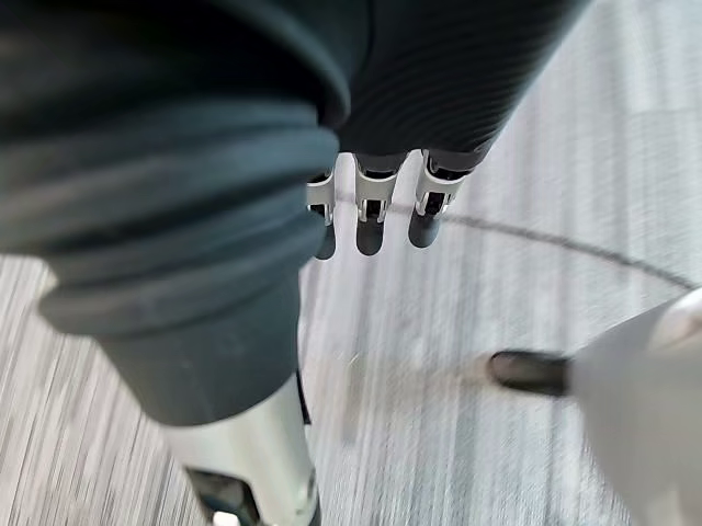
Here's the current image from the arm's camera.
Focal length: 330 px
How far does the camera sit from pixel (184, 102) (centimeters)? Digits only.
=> 4.3
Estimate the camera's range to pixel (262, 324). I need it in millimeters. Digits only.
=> 61
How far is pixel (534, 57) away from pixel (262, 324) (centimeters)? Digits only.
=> 7.5
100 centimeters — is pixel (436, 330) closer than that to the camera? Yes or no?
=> yes
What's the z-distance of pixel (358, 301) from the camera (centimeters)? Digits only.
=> 60.7
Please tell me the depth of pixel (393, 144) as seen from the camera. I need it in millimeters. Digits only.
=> 89
